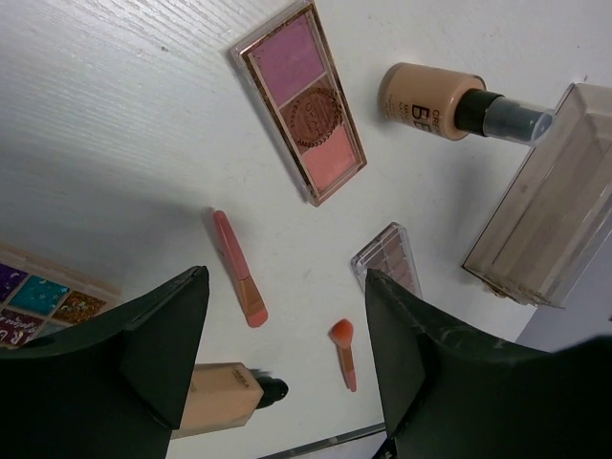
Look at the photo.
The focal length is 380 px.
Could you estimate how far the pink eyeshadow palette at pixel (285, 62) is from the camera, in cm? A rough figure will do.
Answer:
In camera coordinates, the pink eyeshadow palette at pixel (285, 62) has a depth of 18 cm.
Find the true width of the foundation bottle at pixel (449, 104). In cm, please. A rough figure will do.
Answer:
To fit around the foundation bottle at pixel (449, 104), the fingers should spread 3 cm.
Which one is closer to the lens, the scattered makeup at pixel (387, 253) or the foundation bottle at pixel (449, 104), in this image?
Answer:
Between the foundation bottle at pixel (449, 104) and the scattered makeup at pixel (387, 253), the nearer to the camera turns out to be the foundation bottle.
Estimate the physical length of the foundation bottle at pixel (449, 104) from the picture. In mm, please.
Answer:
Taking its longest dimension, the foundation bottle at pixel (449, 104) measures about 98 mm.
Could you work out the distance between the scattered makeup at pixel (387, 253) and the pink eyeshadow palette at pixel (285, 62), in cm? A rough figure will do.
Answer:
Taking depth into account, the scattered makeup at pixel (387, 253) and the pink eyeshadow palette at pixel (285, 62) are 18 cm apart.
